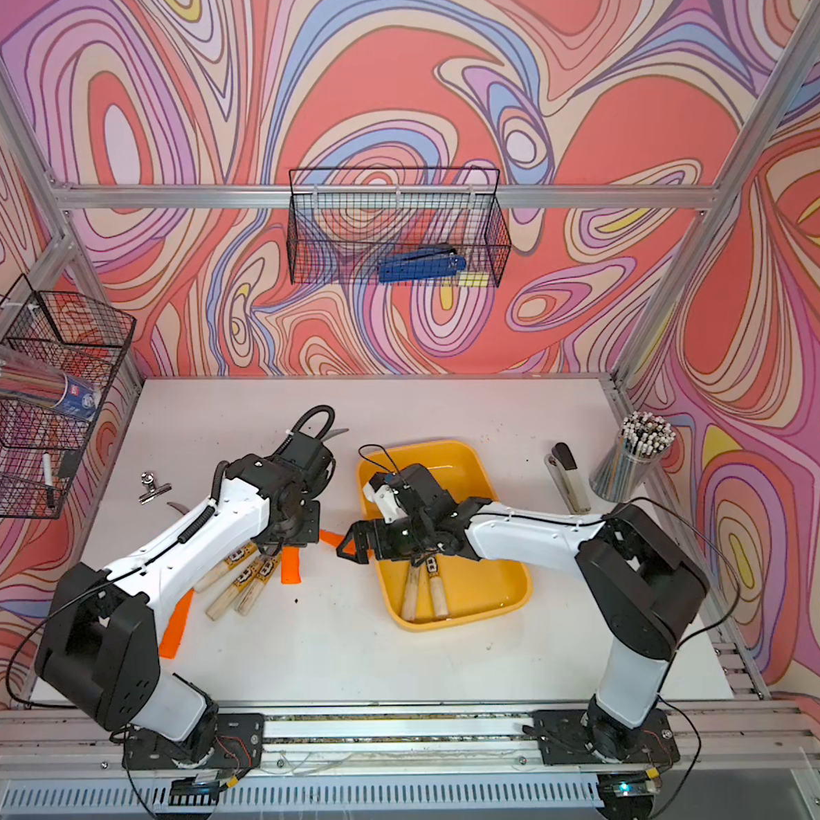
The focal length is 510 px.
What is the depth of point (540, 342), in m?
1.198
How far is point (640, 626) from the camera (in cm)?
48.4
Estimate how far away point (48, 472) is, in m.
0.742
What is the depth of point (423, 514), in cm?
72.4
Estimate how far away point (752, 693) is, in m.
0.818
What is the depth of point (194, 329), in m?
1.152
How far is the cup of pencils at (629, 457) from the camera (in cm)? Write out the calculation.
Edge pixels: (598, 498), (660, 416)
Real span ≈ 20.2 cm
Span in pixels = √((660 − 598)² + (498 − 416)²) = 103 px
Depth = focal length × real span / span in pixels = 510 × 20.2 / 103 = 100.0 cm
